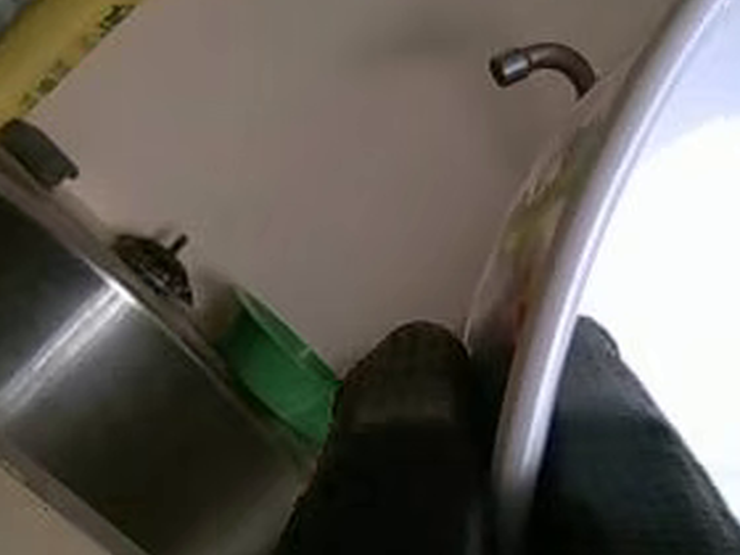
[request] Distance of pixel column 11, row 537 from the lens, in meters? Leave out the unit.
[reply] 0.277
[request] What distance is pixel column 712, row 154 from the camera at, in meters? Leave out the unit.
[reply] 0.129
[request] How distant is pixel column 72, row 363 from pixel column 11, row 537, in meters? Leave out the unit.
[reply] 0.430
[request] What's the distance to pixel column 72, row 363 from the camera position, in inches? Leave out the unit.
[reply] 27.4
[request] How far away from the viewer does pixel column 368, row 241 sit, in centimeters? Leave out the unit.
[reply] 84.3
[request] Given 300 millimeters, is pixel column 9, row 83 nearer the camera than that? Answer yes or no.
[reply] No
